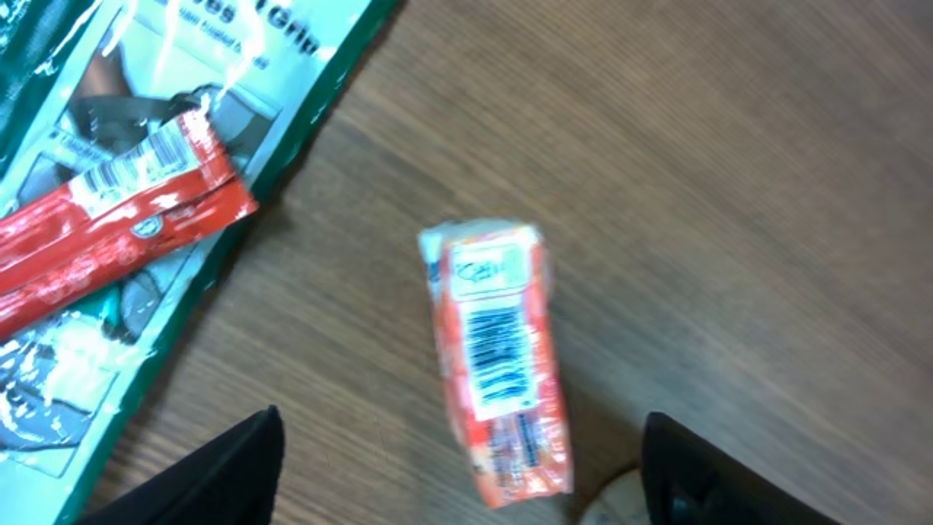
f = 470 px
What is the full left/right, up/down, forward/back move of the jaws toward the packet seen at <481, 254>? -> right: 0.004 m, up: 0.031 m and forward: 0.020 m
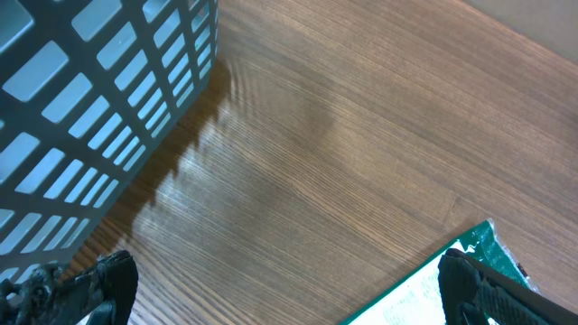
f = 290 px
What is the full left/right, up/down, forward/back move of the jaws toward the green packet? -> right: 0.118 m, down: 0.181 m and forward: 0.127 m
